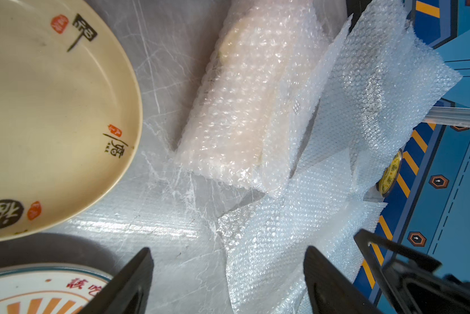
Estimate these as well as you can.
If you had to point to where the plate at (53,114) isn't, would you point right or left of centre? right
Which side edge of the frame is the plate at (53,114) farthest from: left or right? right
